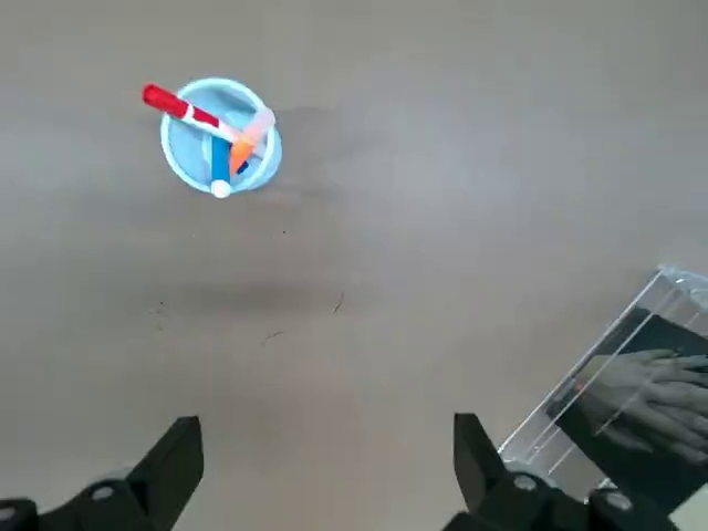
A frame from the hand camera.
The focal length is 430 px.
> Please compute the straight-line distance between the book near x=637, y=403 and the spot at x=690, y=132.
29.0 centimetres
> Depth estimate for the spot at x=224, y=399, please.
48.7 centimetres
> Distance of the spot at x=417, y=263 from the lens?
46.7 centimetres
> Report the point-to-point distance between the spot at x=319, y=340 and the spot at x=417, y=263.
13.8 centimetres
